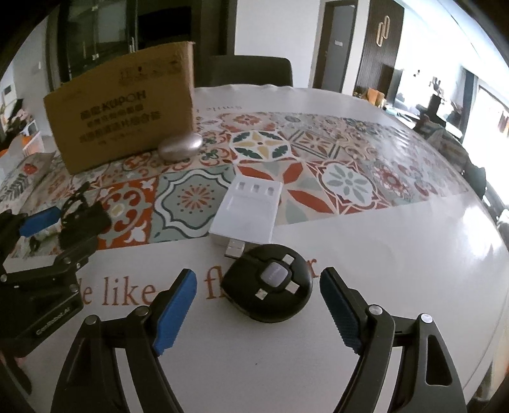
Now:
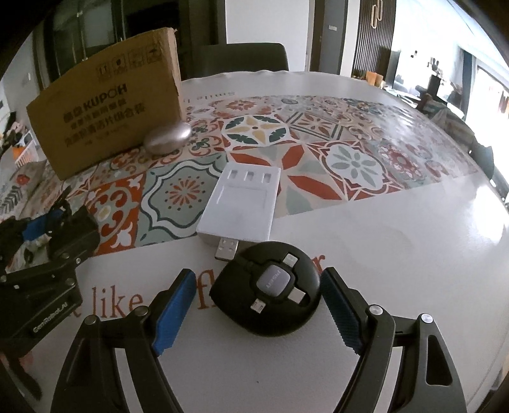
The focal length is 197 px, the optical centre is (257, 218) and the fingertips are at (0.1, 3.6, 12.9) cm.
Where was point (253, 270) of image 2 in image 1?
[258, 265]
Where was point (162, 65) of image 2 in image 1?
[181, 77]
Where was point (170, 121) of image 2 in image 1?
[182, 130]
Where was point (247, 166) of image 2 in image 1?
[253, 179]
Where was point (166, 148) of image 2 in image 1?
[178, 155]
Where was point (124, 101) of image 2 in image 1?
[141, 107]
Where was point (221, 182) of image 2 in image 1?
[230, 192]
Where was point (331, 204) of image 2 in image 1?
[325, 216]
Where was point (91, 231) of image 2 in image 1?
[105, 225]
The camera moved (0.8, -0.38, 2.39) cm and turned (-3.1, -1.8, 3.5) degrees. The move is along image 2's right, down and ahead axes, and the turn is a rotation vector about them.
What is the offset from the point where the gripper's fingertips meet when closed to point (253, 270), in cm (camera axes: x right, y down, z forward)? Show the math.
In image 1: (258, 265)
Lens distortion: small
Corrected for the turn = (258, 265) rotated by (3.1, 1.8, -3.5) degrees = (267, 254)
Shift in y = 254 − 270 = -16 px
Pixels from centre = 254 − 218 = 36 px
Depth = (focal length × move down − pixels from centre × move ahead) ÷ shift = (197 × (-0.38) − 36 × 2.39) ÷ (-16) = (-74.86 − 86.04) ÷ (-16) = -160.9 ÷ (-16) = 10.1 cm
Right of the camera = (x − centre x) × depth ÷ focal length = (253 − 257) × 10.1 ÷ 197 = -0.2 cm
Down from the camera = (y − centre y) × depth ÷ focal length = (270 − 218) × 10.1 ÷ 197 = 2.7 cm
Offset = (right, down, depth) − fingertips = (-0.2, 2.7, 10.1) − (0.1, 3.6, 12.9) = (-0.3, -0.9, -2.8) cm
If I closed now, would that point be between the fingertips? maybe
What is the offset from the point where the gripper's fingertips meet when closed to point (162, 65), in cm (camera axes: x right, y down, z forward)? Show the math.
In image 1: (181, 77)
Lens distortion: too large to triangulate
Estimated depth ≈ 15.2 cm
Right of the camera ≈ -10.8 cm
Down from the camera ≈ -17.4 cm
Offset = (right, down, depth) − fingertips = (-10.8, -17.4, 15.2) − (0.1, 3.6, 12.9) = (-10.9, -21.0, 2.3) cm
If I closed now, would that point be between the fingertips? no
